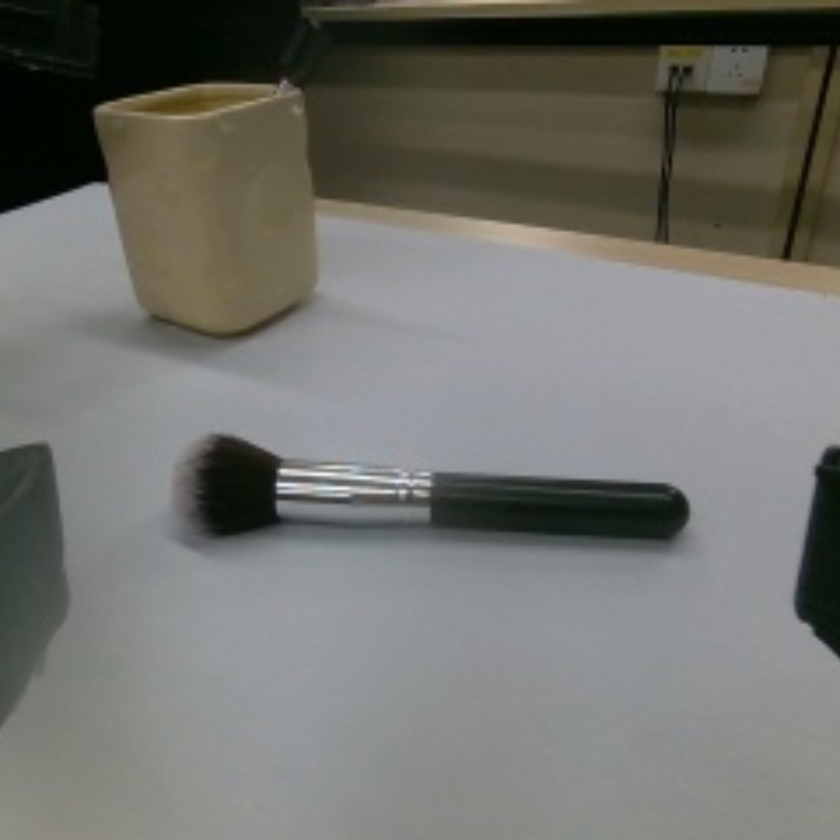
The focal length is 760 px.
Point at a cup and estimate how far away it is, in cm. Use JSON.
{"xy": [204, 145], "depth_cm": 33.2}
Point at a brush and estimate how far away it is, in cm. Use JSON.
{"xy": [250, 491], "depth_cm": 24.8}
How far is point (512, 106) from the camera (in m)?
1.50
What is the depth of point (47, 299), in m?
0.46
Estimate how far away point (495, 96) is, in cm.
151.3
